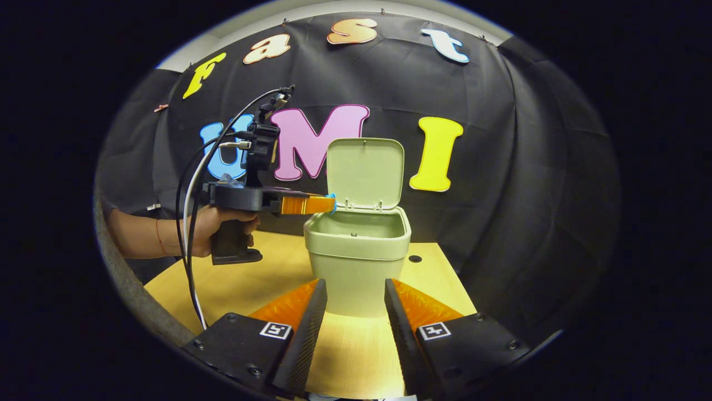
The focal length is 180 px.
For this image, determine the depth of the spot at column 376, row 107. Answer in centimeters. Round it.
49 cm

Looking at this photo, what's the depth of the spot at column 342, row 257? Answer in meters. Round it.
0.31 m

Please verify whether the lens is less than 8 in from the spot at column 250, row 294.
no

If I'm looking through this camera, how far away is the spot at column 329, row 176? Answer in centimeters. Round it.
46 cm

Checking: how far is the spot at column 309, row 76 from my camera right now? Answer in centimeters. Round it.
44 cm

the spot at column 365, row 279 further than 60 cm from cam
no

